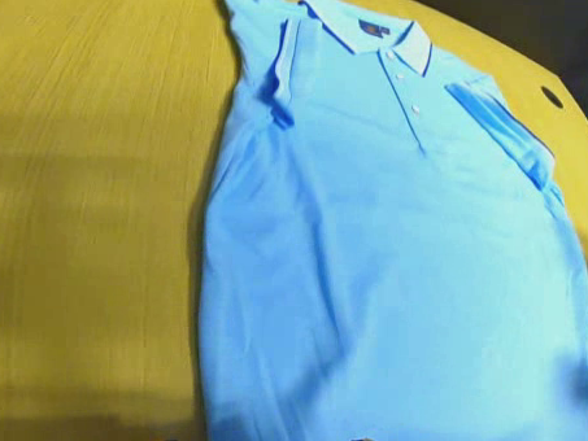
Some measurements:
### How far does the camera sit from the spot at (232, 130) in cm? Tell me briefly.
Maybe 24.4cm.

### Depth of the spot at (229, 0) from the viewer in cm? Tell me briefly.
33.7cm.

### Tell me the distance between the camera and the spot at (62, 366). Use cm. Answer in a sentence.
The depth is 14.5cm.

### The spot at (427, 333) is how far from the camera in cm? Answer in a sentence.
The spot at (427, 333) sits about 22.8cm away.

